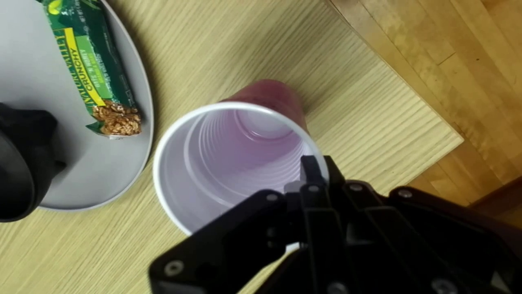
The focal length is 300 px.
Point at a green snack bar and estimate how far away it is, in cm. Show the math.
Location: (86, 47)
Edges: (70, 73), (118, 55)
Size in pixels = √((118 − 70)² + (73 − 55)²) = 51 px
Physical size ≈ 4.3 cm
Depth = focal length × physical size / size in pixels = 300 × 4.3 / 51 = 25.3 cm
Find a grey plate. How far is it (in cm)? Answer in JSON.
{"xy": [106, 161], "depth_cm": 31.6}
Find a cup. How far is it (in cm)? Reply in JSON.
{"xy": [233, 147], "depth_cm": 23.5}
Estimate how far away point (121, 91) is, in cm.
26.5
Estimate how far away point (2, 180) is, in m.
0.306
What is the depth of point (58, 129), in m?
0.309
